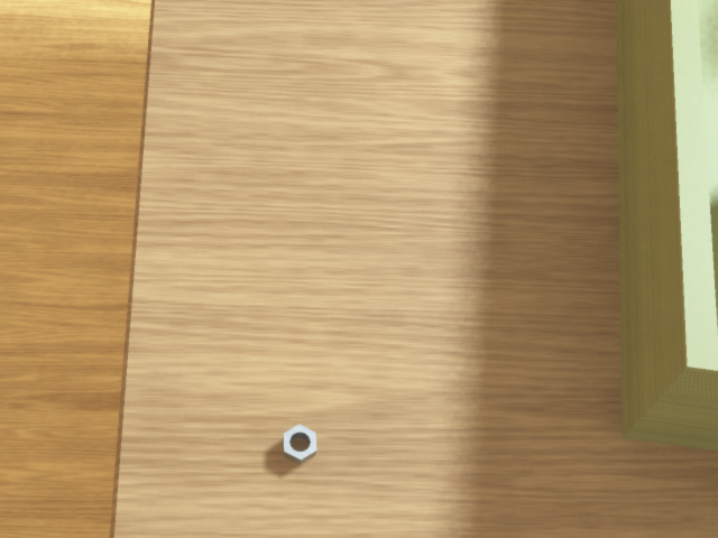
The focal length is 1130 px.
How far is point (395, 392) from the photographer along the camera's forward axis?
18.44 inches

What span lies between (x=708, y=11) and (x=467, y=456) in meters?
0.281

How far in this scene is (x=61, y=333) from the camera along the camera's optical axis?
1182mm

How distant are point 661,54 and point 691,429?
16.2cm

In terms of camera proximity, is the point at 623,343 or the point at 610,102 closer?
the point at 623,343

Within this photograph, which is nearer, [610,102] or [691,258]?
[691,258]

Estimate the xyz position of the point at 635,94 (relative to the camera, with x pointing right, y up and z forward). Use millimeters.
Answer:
(128, 81, 523)

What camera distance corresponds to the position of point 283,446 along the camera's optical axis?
0.450m

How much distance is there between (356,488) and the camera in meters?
0.447

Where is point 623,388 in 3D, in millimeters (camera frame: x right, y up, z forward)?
(112, -51, 478)

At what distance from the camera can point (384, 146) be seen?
0.527m

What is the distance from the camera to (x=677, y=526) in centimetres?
45.4

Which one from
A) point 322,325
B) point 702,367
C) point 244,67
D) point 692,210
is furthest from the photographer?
point 244,67

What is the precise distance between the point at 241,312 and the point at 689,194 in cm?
18.9

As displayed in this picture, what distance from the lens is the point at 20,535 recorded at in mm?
1079

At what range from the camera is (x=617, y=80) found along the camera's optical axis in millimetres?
560

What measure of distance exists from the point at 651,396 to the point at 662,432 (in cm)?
2.8
